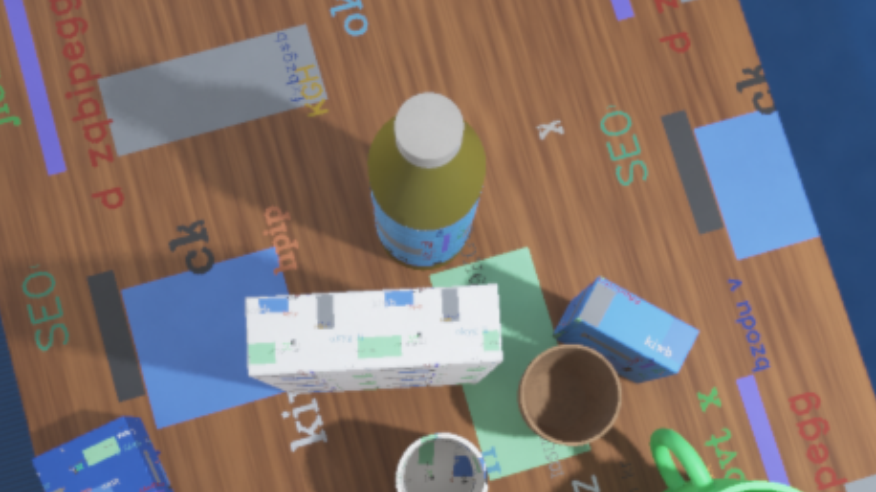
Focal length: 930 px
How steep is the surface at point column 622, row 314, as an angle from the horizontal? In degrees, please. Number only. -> 0
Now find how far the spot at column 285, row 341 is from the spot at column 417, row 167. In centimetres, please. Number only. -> 9.9
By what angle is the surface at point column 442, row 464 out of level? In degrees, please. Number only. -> 0
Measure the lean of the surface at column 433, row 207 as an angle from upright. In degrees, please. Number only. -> 24
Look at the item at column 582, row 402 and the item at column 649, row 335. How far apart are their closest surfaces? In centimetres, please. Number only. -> 0.5
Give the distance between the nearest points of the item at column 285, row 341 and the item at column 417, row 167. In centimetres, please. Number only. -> 3.8
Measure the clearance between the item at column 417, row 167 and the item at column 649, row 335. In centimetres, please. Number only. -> 7.6
